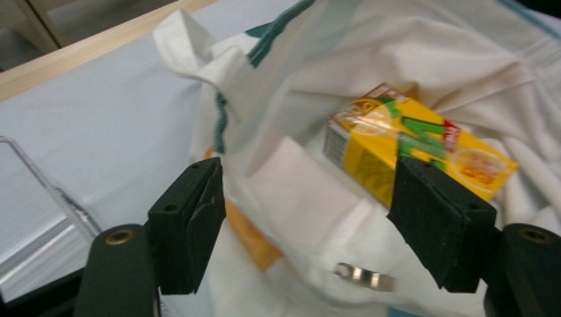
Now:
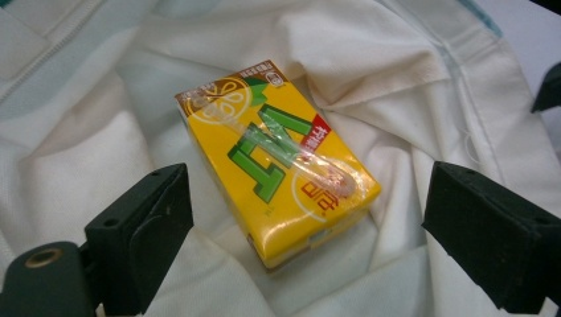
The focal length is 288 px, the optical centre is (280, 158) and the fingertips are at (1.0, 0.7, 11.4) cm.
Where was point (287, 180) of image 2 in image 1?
[448, 167]
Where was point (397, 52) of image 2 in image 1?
[492, 65]
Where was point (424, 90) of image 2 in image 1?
[510, 90]
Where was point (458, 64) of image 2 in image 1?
[532, 67]
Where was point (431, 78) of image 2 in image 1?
[521, 81]
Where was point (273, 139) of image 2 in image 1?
[422, 140]
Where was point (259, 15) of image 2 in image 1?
[361, 49]
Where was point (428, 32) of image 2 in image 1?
[502, 46]
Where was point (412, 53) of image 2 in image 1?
[504, 64]
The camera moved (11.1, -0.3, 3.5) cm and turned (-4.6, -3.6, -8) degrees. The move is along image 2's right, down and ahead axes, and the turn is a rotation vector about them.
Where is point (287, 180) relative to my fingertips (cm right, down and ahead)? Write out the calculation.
In image 1: (448, 167)
Lens distortion: small
With the camera's turn undone = (448, 167) rotated by (4.6, 3.6, 8) degrees = (471, 169)
Disparity in x = 471 - 287 = 184 px
Pixels from centre = 471 - 280 = 191 px
Depth = (focal length * move right - pixels from centre * move ahead) / disparity = (288 * 11.1 - 191 * 3.5) / 184 = (3196.8 - 668.5) / 184 = 2528.3 / 184 = 13.7 cm
Right of the camera = (x - centre x) * depth / focal length = (287 - 280) * 13.7 / 288 = 0.3 cm
Down from the camera = (y - centre y) * depth / focal length = (180 - 158) * 13.7 / 288 = 1.0 cm
From the fingertips = (right, down, depth) - fingertips = (0.3, 1.0, 13.7) - (1.0, 0.7, 11.4) = (-0.7, 0.3, 2.3) cm
Between the fingers? no
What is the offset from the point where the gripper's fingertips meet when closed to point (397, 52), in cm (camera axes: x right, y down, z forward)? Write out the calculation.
In image 1: (492, 65)
Lens distortion: small
With the camera's turn undone = (492, 65) rotated by (4.6, 3.6, 8) degrees = (541, 68)
Disparity in x = 541 - 397 = 144 px
Pixels from centre = 541 - 280 = 261 px
Depth = (focal length * move right - pixels from centre * move ahead) / disparity = (288 * 11.1 - 261 * 3.5) / 144 = (3196.8 - 913.5) / 144 = 2283.3 / 144 = 15.9 cm
Right of the camera = (x - centre x) * depth / focal length = (397 - 280) * 15.9 / 288 = 6.5 cm
Down from the camera = (y - centre y) * depth / focal length = (52 - 158) * 15.9 / 288 = -5.9 cm
From the fingertips = (right, down, depth) - fingertips = (6.5, -5.9, 15.9) - (1.0, 0.7, 11.4) = (5.5, -6.6, 4.5) cm
Between the fingers? no
